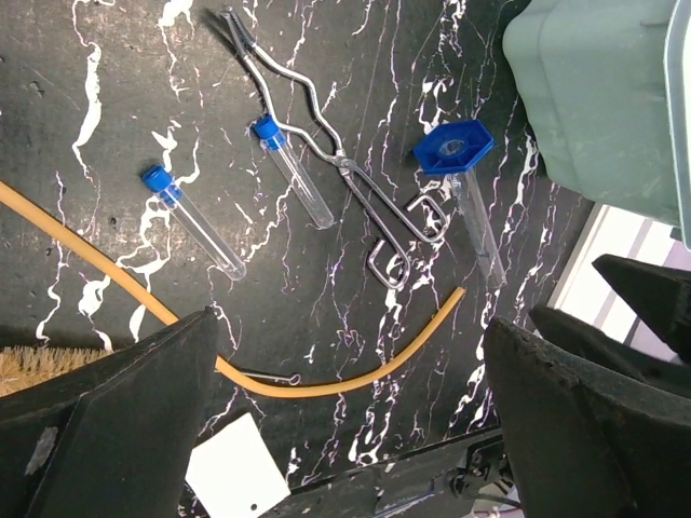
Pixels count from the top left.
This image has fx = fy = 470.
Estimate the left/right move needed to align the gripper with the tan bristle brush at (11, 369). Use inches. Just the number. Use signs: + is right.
-6.4
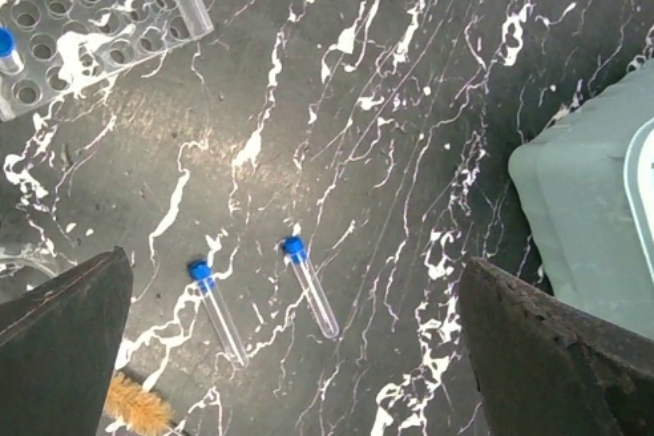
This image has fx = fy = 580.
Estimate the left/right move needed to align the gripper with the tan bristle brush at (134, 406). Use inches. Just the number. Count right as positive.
-4.2
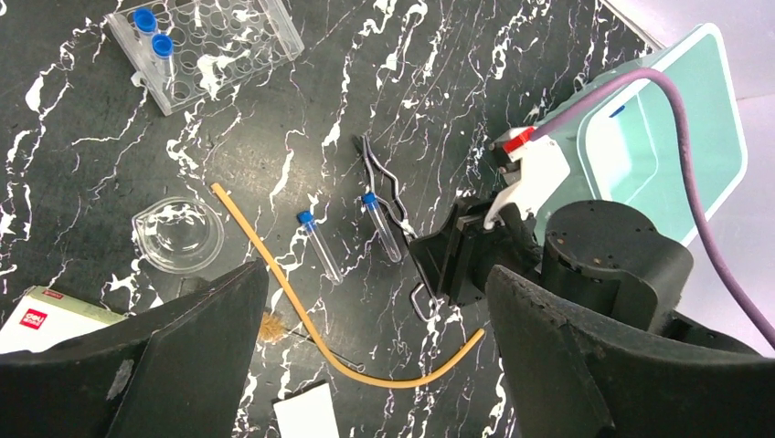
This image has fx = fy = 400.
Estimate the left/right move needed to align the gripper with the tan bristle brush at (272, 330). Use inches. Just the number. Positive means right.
-4.1
